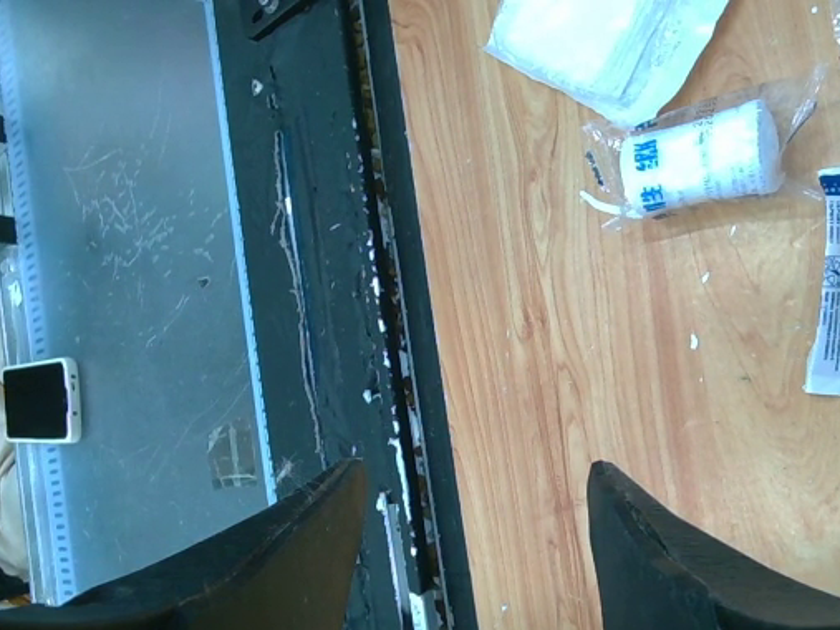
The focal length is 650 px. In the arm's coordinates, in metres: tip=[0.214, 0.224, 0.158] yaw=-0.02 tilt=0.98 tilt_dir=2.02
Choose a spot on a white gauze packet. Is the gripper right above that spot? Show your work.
White gauze packet: at (835, 360)
Going straight down, the gripper lands at: (680, 431)
Gap right in the picture ≈ 0.059 m
Gap up in the picture ≈ 0.029 m
Picture right, in the arm's axes = (cos(yaw), sin(yaw)) = (cos(-0.02), sin(-0.02)) = (1.000, -0.020)
Picture up, in the arm's axes = (-sin(yaw), cos(yaw)) = (0.020, 1.000)
Move = gap right × picture right + gap up × picture up = 0.059 × (1.000, -0.020) + 0.029 × (0.020, 1.000) = (0.060, 0.028) m
Target = tip + move = (0.214, 0.224) + (0.060, 0.028) = (0.274, 0.252) m
Length of the move = √(0.060² + 0.028²) = 0.066 m
Lined up (within 0.02 m)? 0.066 ≥ 0.02, so no
